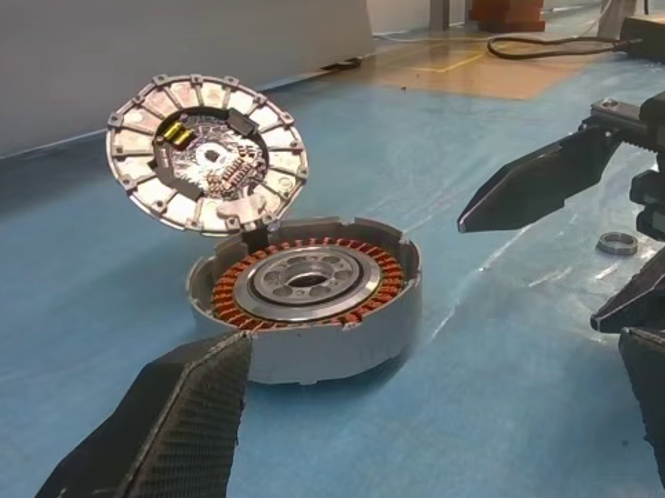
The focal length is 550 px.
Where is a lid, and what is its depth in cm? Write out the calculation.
Pixel: (207, 157)
Endpoints: (108, 155), (305, 155)
Size in the image = 305 − 108 = 197 px
Physical size ≈ 8.9 cm
Distance from the camera = focal length × physical size / size in the image = 550 × 8.9 / 197 = 24.8 cm
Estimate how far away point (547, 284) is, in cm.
27.2
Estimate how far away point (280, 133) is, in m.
0.270
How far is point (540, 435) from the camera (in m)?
0.191
